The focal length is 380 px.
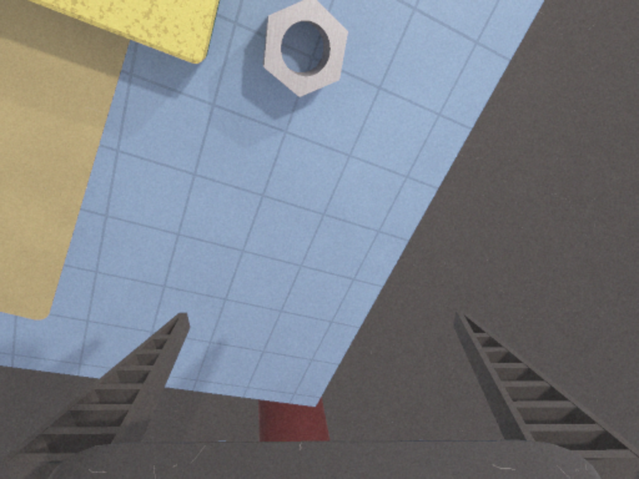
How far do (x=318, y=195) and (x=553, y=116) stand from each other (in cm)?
110.1

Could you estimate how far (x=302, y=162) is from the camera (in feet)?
0.762

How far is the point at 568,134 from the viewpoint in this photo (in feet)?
3.608

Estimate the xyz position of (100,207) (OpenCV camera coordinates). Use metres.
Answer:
(-0.131, -0.019, 0.226)

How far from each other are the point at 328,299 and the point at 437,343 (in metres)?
1.287

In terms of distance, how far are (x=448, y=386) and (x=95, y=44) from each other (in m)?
1.695

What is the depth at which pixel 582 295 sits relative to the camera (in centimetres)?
144.2

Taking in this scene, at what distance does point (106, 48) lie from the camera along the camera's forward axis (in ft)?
0.613

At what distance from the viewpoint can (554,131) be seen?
3.571ft

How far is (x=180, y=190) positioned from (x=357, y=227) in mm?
117

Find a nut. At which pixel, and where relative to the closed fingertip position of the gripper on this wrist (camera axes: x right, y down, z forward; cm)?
[330,46], offset (0.5, -12.0, 6.8)

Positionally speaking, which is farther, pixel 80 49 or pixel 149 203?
pixel 149 203

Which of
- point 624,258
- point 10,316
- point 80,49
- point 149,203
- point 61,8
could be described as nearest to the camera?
point 61,8

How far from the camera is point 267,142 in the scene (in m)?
0.223

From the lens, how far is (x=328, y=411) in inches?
60.35

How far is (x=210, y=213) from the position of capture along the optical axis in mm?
239

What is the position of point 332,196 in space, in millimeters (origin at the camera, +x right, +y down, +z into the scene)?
(9, -28, 246)

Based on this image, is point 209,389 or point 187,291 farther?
point 209,389
